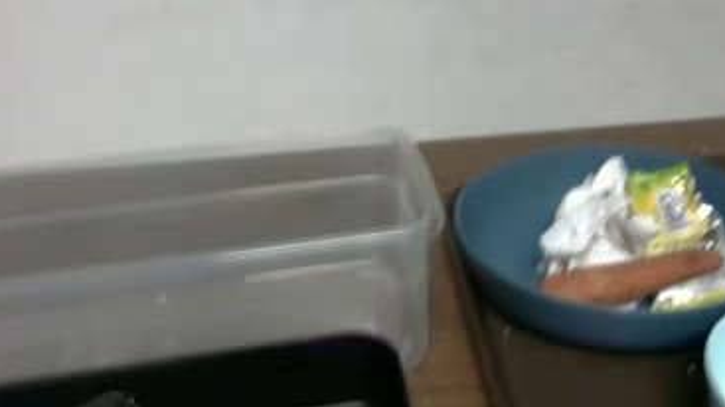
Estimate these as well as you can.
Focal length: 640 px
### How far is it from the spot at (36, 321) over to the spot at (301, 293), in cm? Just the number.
11.8

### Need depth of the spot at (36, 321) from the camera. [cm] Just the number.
30.9

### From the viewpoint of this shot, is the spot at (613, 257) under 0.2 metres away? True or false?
False

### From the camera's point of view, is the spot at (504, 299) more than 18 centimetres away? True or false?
True

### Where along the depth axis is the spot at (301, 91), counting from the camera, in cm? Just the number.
61.3

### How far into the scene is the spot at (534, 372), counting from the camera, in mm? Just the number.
352

